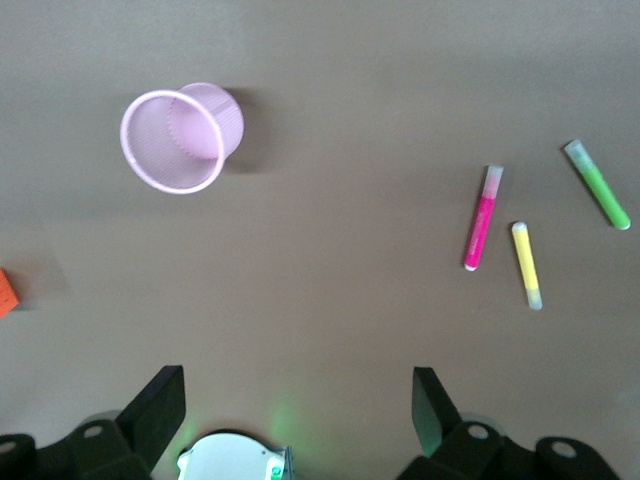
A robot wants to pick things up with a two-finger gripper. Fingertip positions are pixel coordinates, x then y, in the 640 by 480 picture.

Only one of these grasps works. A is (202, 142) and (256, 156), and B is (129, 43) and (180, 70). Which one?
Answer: A

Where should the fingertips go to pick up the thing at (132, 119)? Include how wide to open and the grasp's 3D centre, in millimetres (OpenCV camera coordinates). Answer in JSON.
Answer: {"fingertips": [[203, 152], [247, 167]], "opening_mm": 44, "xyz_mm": [-92, -80, 368]}

